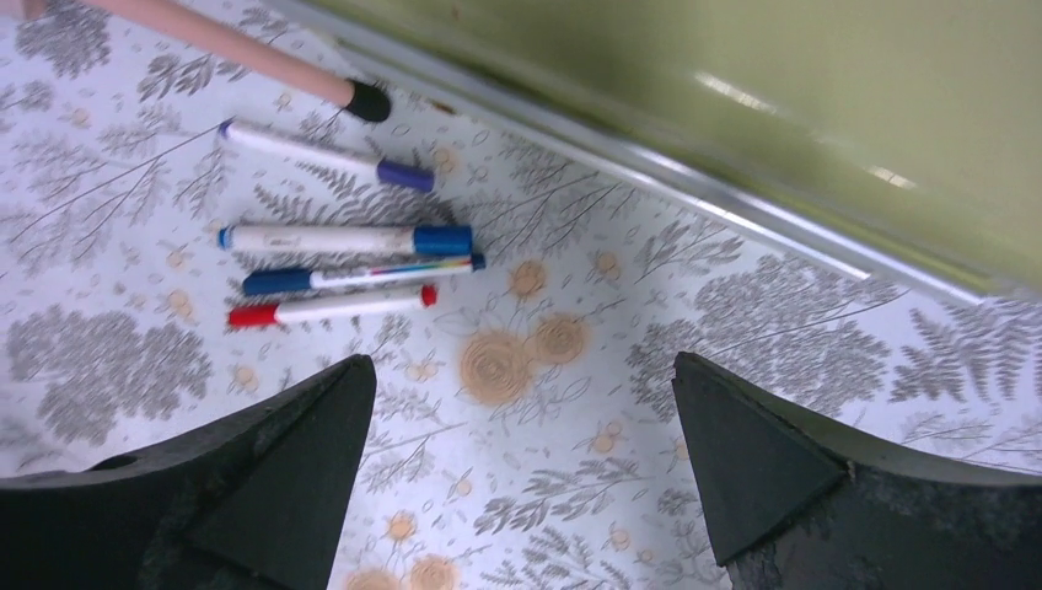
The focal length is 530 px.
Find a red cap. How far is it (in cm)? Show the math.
Position in the image: (258, 314)
Edges: (227, 318), (274, 314)
Size in the image = √((274 - 227)² + (318 - 314)²) = 47 px
Physical size ≈ 2.9 cm
Distance from the camera = focal length · physical size / size in the image = 530 · 2.9 / 47 = 32.7 cm
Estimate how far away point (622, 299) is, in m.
0.302
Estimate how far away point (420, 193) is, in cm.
30.0
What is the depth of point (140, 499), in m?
0.061
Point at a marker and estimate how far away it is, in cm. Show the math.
Position in the image: (273, 141)
Edges: (219, 126), (432, 184)
Size in the image = √((432 - 219)² + (184 - 126)²) = 221 px
Physical size ≈ 12.4 cm
Distance from the camera = focal length · physical size / size in the image = 530 · 12.4 / 221 = 29.7 cm
